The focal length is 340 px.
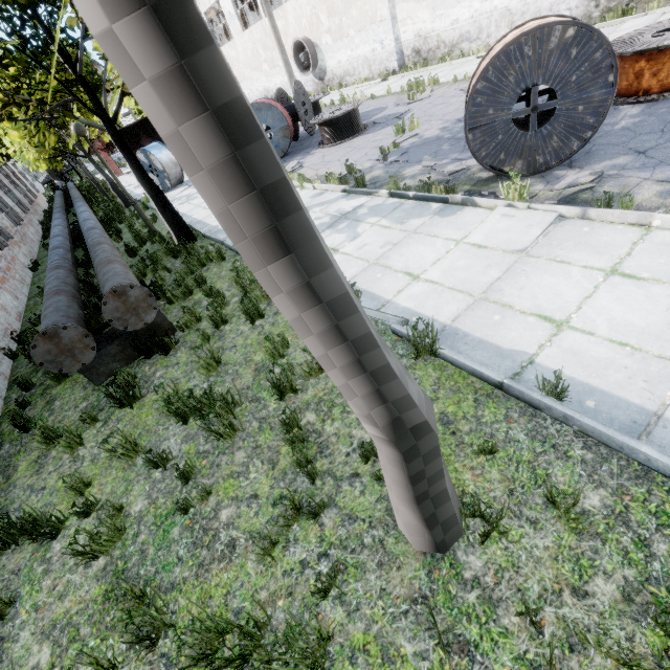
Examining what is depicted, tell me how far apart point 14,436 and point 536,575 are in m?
7.37

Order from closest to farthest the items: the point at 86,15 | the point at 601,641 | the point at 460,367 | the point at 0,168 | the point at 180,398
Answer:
the point at 86,15 < the point at 601,641 < the point at 460,367 < the point at 180,398 < the point at 0,168

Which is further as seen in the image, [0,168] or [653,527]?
[0,168]

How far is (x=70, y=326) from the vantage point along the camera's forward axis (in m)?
4.75

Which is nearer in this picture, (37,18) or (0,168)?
(37,18)

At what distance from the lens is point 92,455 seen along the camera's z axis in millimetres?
4504

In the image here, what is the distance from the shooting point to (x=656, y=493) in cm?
230

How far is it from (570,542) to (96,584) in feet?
13.3

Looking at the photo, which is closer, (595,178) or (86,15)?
(86,15)

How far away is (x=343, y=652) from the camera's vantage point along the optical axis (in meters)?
2.25

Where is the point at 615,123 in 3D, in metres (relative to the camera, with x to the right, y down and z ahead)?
(5.33, -4.03, 6.38)

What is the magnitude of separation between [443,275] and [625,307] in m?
2.04

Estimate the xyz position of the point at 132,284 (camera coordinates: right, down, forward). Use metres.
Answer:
(-3.03, -0.76, 5.01)

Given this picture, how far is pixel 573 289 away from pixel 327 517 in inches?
142

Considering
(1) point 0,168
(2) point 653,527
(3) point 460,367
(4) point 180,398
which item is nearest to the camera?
(2) point 653,527

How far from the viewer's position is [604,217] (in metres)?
4.44

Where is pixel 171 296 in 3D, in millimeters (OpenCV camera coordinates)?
(-3378, -788, 6906)

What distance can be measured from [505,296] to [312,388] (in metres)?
2.60

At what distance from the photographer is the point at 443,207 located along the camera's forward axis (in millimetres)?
6223

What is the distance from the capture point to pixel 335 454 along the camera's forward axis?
3.32 metres

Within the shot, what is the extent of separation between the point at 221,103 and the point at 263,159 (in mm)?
142

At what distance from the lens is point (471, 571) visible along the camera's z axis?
233 cm

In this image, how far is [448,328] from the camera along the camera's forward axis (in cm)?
403
